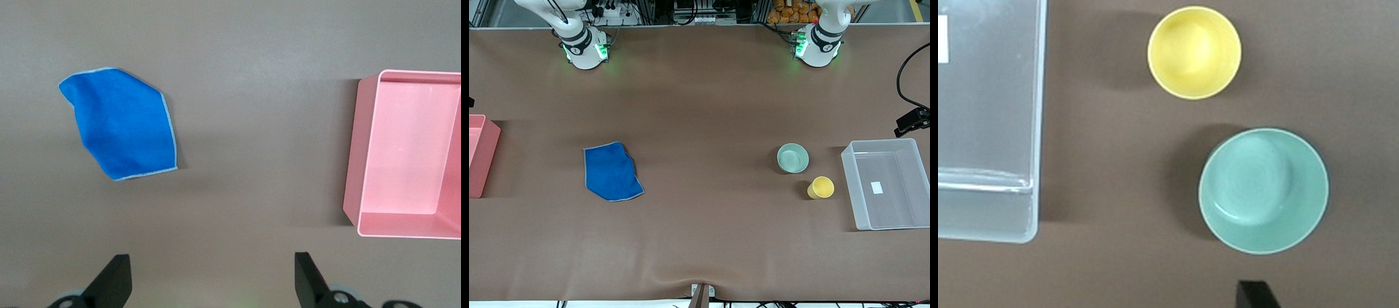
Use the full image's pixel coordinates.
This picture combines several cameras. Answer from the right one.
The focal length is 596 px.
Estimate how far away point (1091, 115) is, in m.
0.581
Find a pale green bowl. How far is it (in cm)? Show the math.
Location: (1263, 190)
Endpoints: (1199, 190), (1329, 190)
Span in the image = 1329 - 1199 = 130 px
True span ≈ 12.1 cm
Distance = focal length · true span / span in the image = 596 · 12.1 / 130 = 55.5 cm
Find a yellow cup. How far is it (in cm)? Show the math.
Location: (1194, 51)
Endpoints: (1146, 53), (1241, 53)
Span in the image = 1241 - 1146 = 95 px
True span ≈ 8.6 cm
Distance = focal length · true span / span in the image = 596 · 8.6 / 95 = 54.0 cm
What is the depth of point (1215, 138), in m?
0.584
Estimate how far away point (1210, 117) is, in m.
0.581
